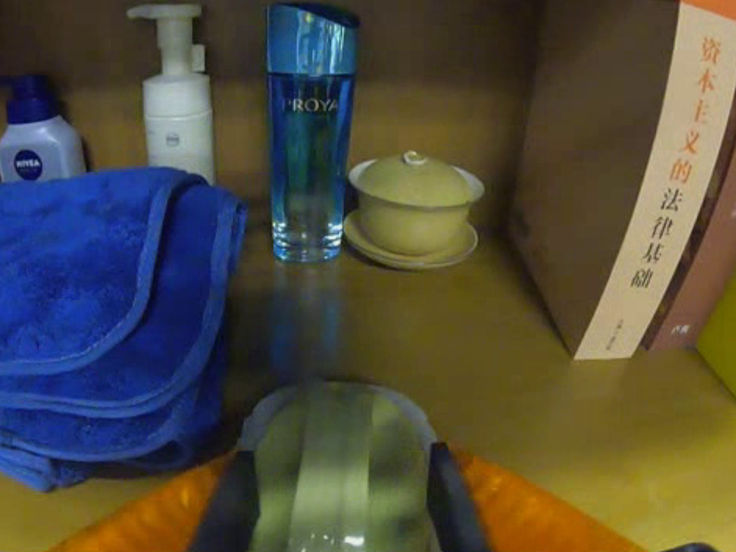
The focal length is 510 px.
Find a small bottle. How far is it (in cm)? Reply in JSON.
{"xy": [313, 32], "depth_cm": 27.3}
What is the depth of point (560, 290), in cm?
29.4
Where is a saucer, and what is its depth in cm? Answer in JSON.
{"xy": [458, 250], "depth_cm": 34.4}
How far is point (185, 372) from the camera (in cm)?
18.5
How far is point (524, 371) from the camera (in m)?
0.259
